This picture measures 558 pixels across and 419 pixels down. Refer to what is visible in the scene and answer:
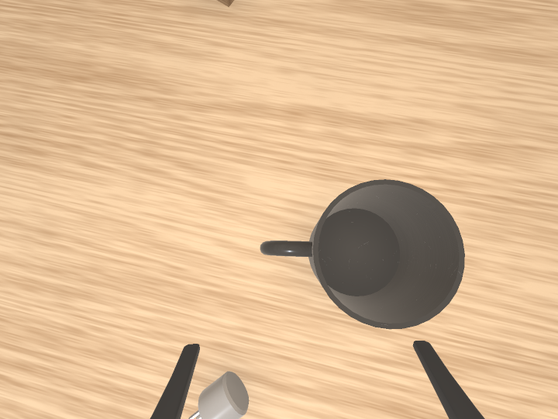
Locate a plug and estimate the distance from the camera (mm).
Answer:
[223,399], 208 mm

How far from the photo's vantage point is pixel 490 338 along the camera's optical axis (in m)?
0.232

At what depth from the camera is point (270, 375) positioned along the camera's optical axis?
0.241 metres

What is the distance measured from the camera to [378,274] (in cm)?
24.3

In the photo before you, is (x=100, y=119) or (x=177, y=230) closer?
(x=177, y=230)

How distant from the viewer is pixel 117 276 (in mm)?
264

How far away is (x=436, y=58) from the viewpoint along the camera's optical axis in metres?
0.273

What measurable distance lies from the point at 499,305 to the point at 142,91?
39.3cm

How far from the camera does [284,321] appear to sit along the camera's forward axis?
0.247m

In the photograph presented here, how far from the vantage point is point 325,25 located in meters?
0.287

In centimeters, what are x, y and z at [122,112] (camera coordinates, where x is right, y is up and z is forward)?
(-16.4, 10.2, 29.0)

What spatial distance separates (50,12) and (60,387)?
39.6 cm

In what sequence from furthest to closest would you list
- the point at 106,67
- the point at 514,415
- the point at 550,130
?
the point at 106,67, the point at 550,130, the point at 514,415

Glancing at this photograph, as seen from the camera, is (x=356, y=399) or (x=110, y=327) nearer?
(x=356, y=399)

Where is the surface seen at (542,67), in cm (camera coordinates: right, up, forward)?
(25.1, 13.5, 26.4)

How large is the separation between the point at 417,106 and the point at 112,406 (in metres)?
0.393

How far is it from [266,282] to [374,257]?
99 millimetres

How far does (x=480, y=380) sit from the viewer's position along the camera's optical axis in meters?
0.228

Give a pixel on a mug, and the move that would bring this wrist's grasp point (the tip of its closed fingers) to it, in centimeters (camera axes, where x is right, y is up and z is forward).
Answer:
(384, 254), offset (8.2, 1.5, 13.4)
